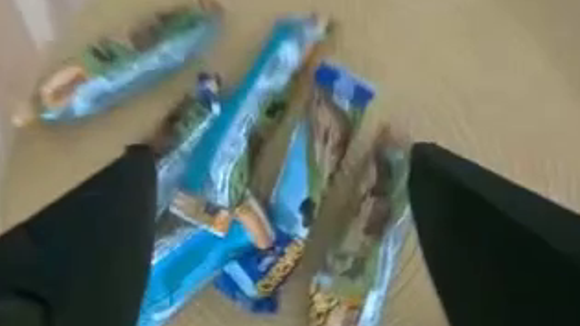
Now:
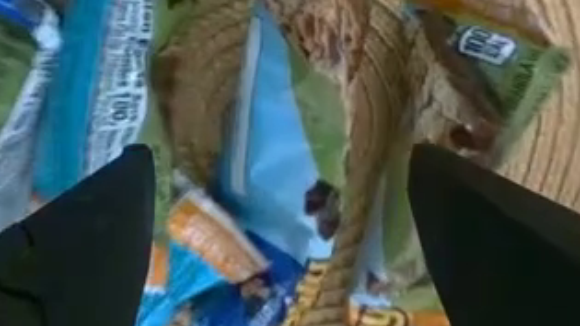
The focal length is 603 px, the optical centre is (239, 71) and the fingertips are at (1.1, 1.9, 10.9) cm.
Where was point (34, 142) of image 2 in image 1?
[194, 152]
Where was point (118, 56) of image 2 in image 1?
[240, 120]
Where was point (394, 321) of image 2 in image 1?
[333, 299]
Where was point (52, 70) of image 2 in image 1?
[213, 122]
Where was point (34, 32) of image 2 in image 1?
[212, 104]
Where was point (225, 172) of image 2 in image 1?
[269, 193]
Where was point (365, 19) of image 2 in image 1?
[346, 137]
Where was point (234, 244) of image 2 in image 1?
[263, 228]
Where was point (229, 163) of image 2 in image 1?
[272, 189]
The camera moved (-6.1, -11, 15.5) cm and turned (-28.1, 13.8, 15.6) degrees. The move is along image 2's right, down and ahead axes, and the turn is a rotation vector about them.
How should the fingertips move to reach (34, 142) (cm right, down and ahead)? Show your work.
Same point in image 1: (194, 152)
Lens distortion: small
Without the rotation = (194, 152) rotated by (28.1, -13.8, -15.6) degrees = (17, -122)
Parallax in y = -122 - 142 = -264 px
Pixels from centre = -122 - 71 = -193 px
Depth = (focal length * move down - pixels from centre * move ahead) / parallax = (603 * (-11) - (-193) * 15.5) / (-264) = (-6633 - (-2991.5)) / (-264) = -3641.5 / (-264) = 13.8 cm
Right of the camera = (x - centre x) * depth / focal length = (34 - 239) * 13.8 / 603 = -4.7 cm
Down from the camera = (y - centre y) * depth / focal length = (142 - 71) * 13.8 / 603 = 1.6 cm
From the fingertips = (right, down, depth) - fingertips = (-4.7, 1.6, 13.8) - (1.1, 1.9, 10.9) = (-5.8, -0.3, 2.9) cm
Between the fingers? no
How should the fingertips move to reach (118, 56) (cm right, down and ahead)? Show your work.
Same point in image 1: (240, 120)
Lens distortion: small
Without the rotation = (240, 120) rotated by (28.1, -13.8, -15.6) degrees = (55, -172)
Parallax in y = -172 - 56 = -228 px
Pixels from centre = -172 - 71 = -243 px
Depth = (focal length * move down - pixels from centre * move ahead) / parallax = (603 * (-11) - (-243) * 15.5) / (-228) = (-6633 - (-3766.5)) / (-228) = -2866.5 / (-228) = 12.6 cm
Right of the camera = (x - centre x) * depth / focal length = (118 - 239) * 12.6 / 603 = -2.5 cm
Down from the camera = (y - centre y) * depth / focal length = (56 - 71) * 12.6 / 603 = -0.3 cm
From the fingertips = (right, down, depth) - fingertips = (-2.5, -0.3, 12.6) - (1.1, 1.9, 10.9) = (-3.6, -2.2, 1.7) cm
Between the fingers? no
